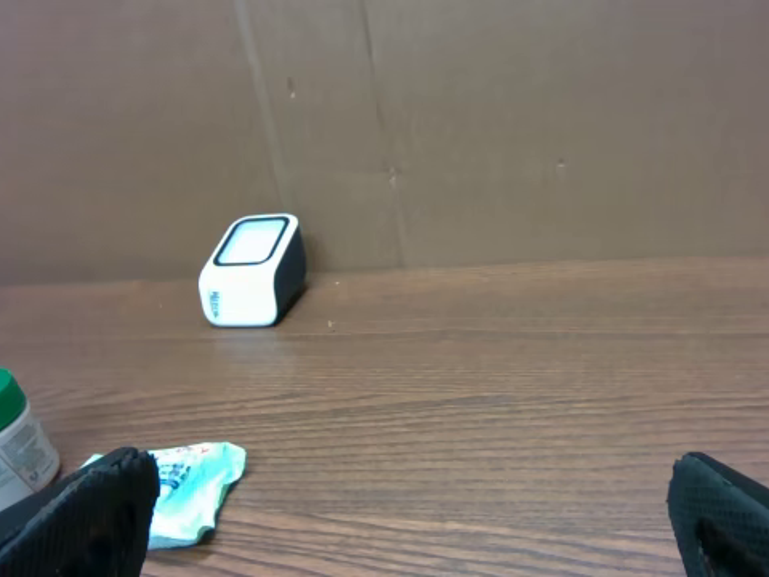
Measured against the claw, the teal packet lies left.
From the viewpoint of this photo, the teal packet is 33.9 cm away.
